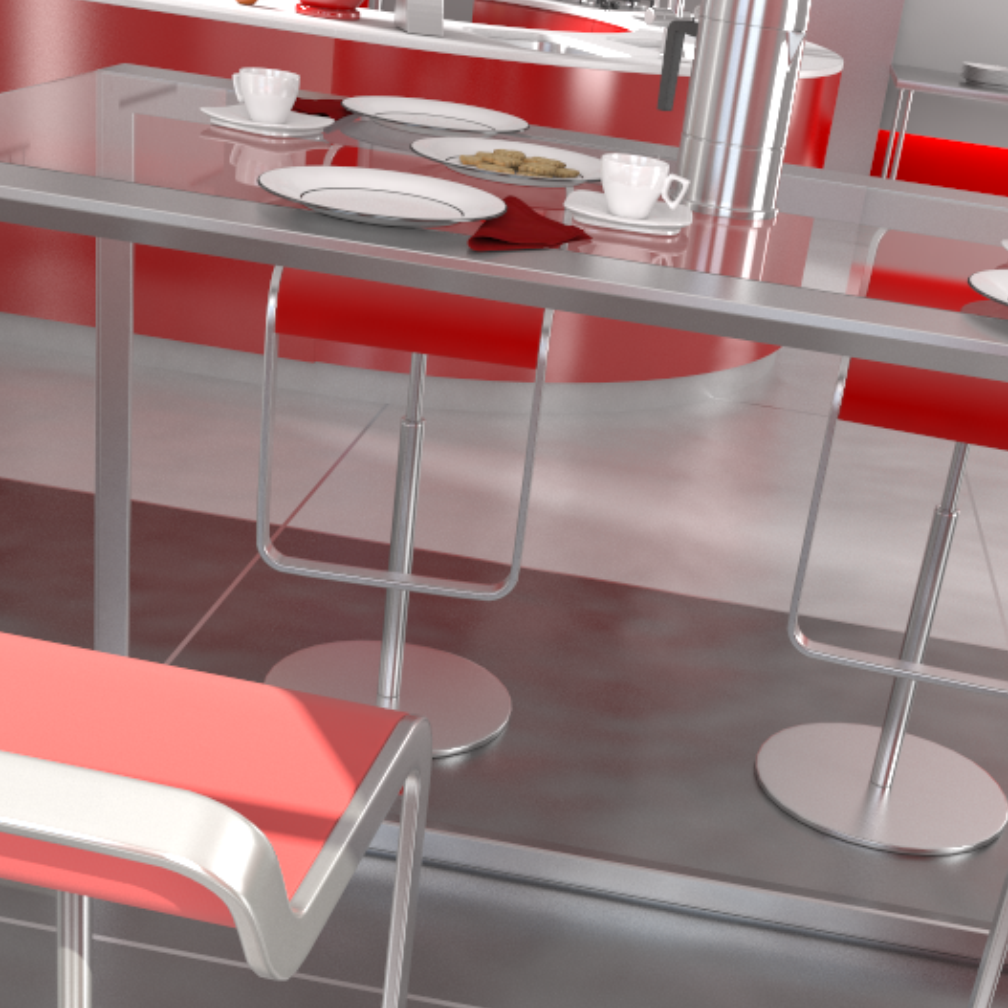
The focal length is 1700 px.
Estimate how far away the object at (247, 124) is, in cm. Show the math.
Edge pixels: (201, 109), (331, 126)
Physical size ≈ 13.8 cm
Apparent size = √((331 − 201)² + (126 − 109)²) = 131 px
Depth = focal length × physical size ÷ apparent size = 1700 × 13.8 ÷ 131 = 179.1 cm
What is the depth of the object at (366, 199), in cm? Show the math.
Edge pixels: (257, 182), (503, 210)
Physical size ≈ 21.5 cm
Apparent size = √((503 − 257)² + (210 − 182)²) = 248 px
Depth = focal length × physical size ÷ apparent size = 1700 × 21.5 ÷ 248 = 147.4 cm
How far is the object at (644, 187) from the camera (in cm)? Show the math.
Edge pixels: (602, 185), (689, 185)
Physical size ≈ 8.0 cm
Apparent size = 689 − 602 = 87 px
Depth = focal length × physical size ÷ apparent size = 1700 × 8.0 ÷ 87 = 156.3 cm
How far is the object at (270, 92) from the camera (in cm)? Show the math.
Edge pixels: (234, 87), (299, 87)
Physical size ≈ 6.8 cm
Apparent size = 299 − 234 = 65 px
Depth = focal length × physical size ÷ apparent size = 1700 × 6.8 ÷ 65 = 177.8 cm
